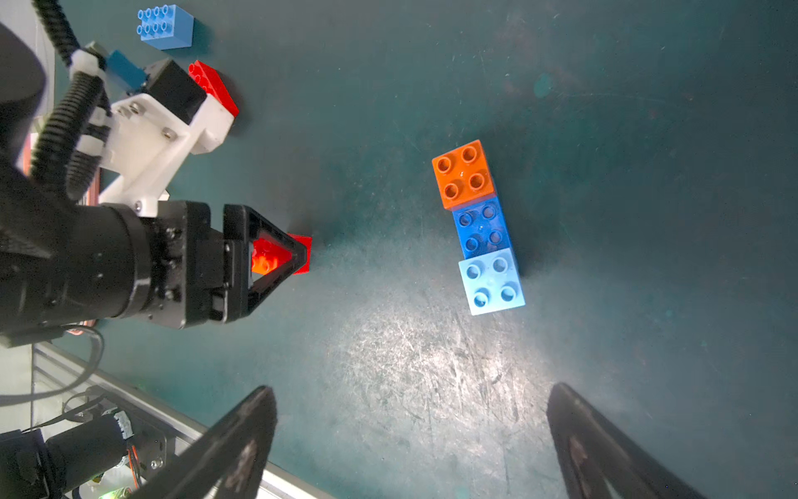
If a radar at the camera scanned the scene, which of the blue brick located at (164, 28) or the orange brick located at (464, 179) would give the longer echo delay?
A. the blue brick B. the orange brick
A

Would pulling the blue brick located at (164, 28) toward the orange brick located at (464, 179) mean dragging it to the left in the image?
A. no B. yes
A

Suppose something hits the blue brick located at (164, 28) on the side next to the orange brick located at (464, 179). Does the blue brick located at (164, 28) move left or right in the image?
A. right B. left
B

